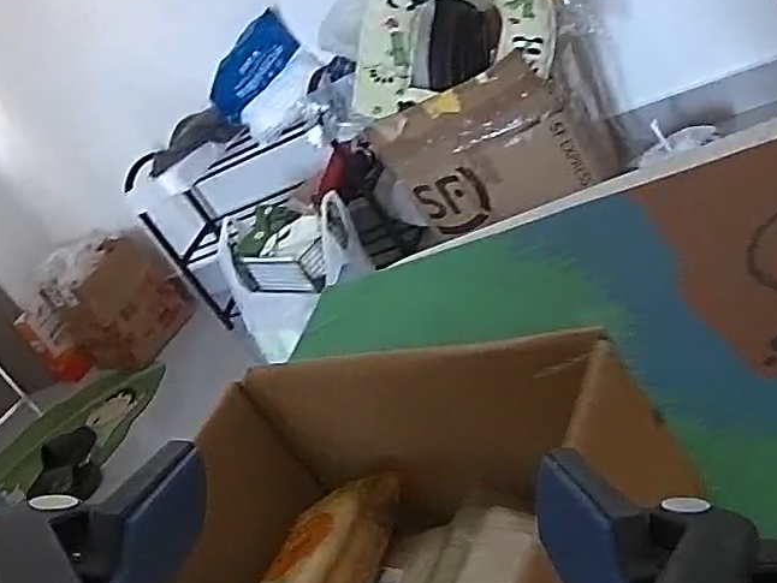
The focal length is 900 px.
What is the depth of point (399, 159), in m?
1.79
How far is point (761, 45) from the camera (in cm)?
175.5
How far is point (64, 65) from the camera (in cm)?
230.1
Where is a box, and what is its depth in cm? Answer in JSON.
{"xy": [497, 147], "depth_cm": 171.7}
